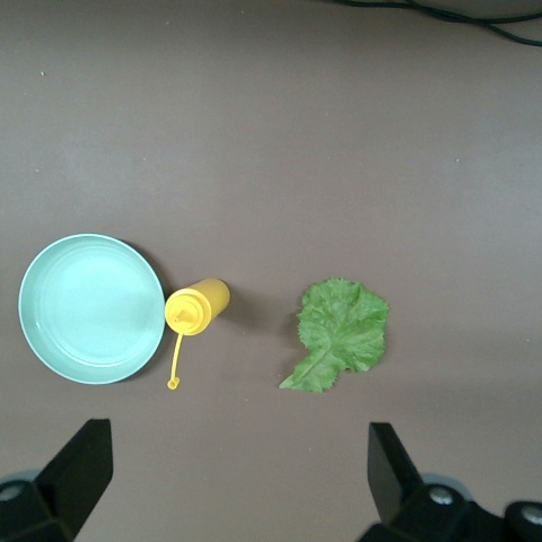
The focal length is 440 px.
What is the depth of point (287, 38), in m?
0.54
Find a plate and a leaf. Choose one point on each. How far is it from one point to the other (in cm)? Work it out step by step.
Plate: pixel (90, 294), depth ≈ 58.3 cm
Leaf: pixel (343, 316), depth ≈ 55.5 cm
Difference in the image plane ≈ 33.4 cm
Depth difference = 58.3 - 55.5 = 2.8 cm
Total distance = √(difference in the image plane² + depth difference²) = √(33.4² + 2.8²) = 33.5 cm
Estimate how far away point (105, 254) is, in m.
0.57
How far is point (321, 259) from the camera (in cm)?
56.2
